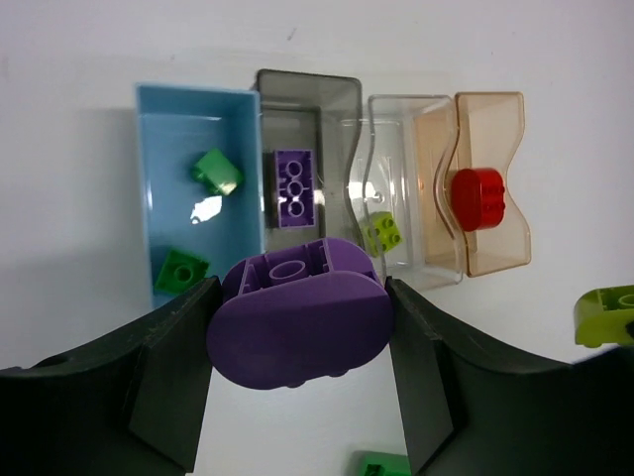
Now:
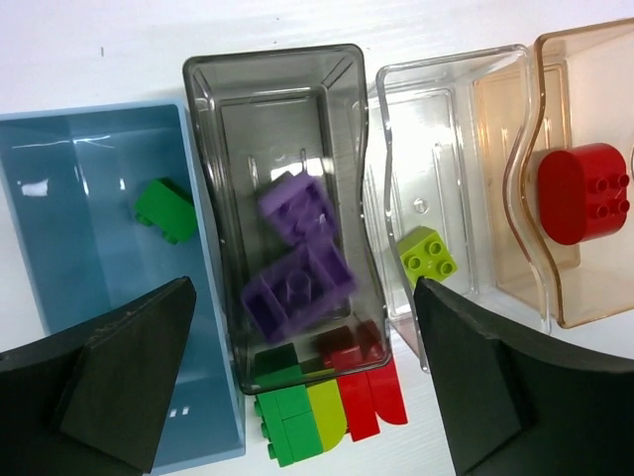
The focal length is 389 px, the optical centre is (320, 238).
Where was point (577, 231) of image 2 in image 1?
[475, 221]
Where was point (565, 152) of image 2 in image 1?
[469, 169]
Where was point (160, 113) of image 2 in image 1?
[231, 103]
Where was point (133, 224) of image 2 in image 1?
[178, 185]
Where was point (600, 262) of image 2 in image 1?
[489, 251]
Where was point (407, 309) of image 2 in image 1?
hidden
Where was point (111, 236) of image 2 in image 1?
[160, 192]
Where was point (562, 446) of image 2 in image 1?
on the gripper
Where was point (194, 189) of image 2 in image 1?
[258, 152]
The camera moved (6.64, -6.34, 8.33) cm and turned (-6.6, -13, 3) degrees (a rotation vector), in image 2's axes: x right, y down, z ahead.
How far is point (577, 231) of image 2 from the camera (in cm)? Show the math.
Match in image 1: (475, 221)
Lens distortion: small
Without the rotation = (475, 221) rotated by (6.6, 13, -3) degrees = (590, 158)
Shift in y = 158 - 231 = -73 px
Pixels from centre = 158 - 238 = -80 px
Depth = (focal length * move down - pixels from centre * move ahead) / shift = (389 * (-6.34) - (-80) * 8.33) / (-73) = (-2466.26 - (-666.4)) / (-73) = -1799.86 / (-73) = 24.7 cm
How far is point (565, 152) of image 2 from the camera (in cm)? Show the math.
Match in image 1: (469, 169)
Lens distortion: small
Without the rotation = (469, 169) rotated by (6.6, 13, -3) degrees = (583, 98)
Shift in y = 98 - 152 = -54 px
Pixels from centre = 98 - 238 = -140 px
Depth = (focal length * move down - pixels from centre * move ahead) / shift = (389 * (-6.34) - (-140) * 8.33) / (-54) = (-2466.26 - (-1166.2)) / (-54) = -1300.06 / (-54) = 24.1 cm
